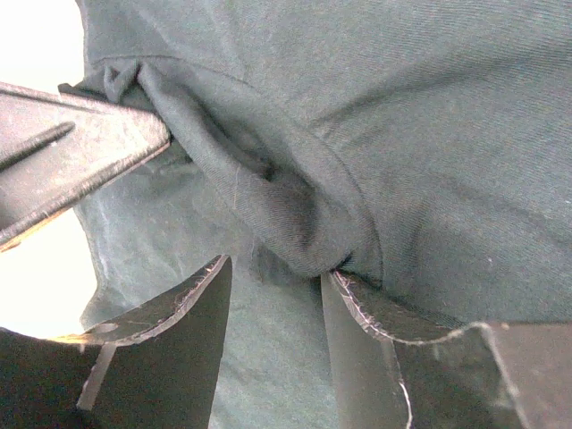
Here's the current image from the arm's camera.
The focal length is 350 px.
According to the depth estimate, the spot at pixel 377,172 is 142 mm from the camera.
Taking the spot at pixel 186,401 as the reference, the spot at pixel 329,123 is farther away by 59 mm.
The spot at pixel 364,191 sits 146 mm from the camera.
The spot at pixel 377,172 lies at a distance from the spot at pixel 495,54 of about 55 mm.
